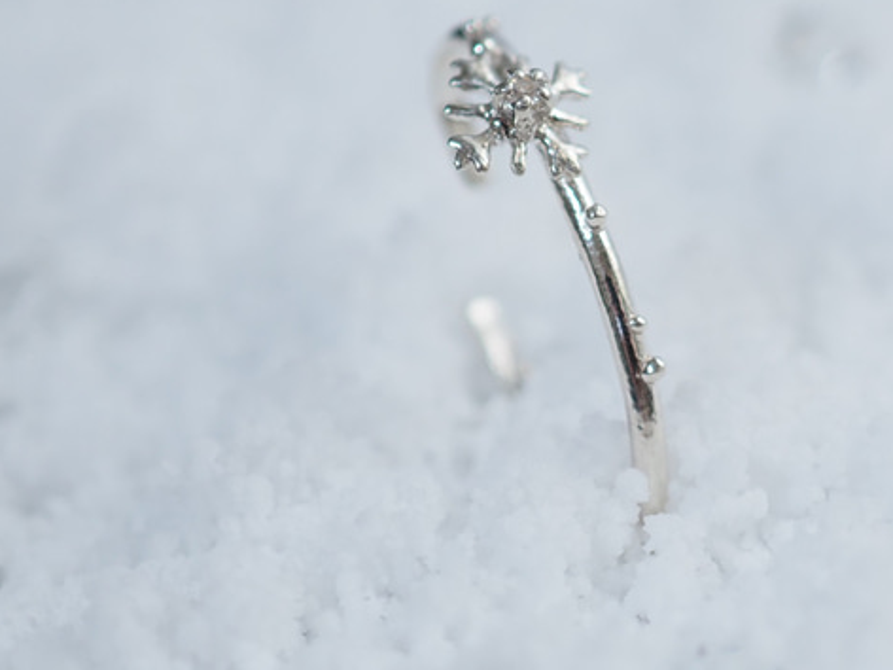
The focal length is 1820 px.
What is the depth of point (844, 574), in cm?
5.6
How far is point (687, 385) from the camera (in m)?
0.063
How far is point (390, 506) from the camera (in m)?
0.060
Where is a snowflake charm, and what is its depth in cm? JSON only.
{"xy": [513, 105], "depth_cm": 5.9}
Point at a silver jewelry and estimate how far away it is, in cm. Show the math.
Location: (547, 125)
Opposite edges: (475, 19), (665, 504)
Size in the image = sqrt((665 - 475)^2 + (504 - 19)^2) = 521 px
Real size ≈ 1.7 cm
Depth = focal length * real size / size in the image = 1820 * 1.7 / 521 = 5.9 cm
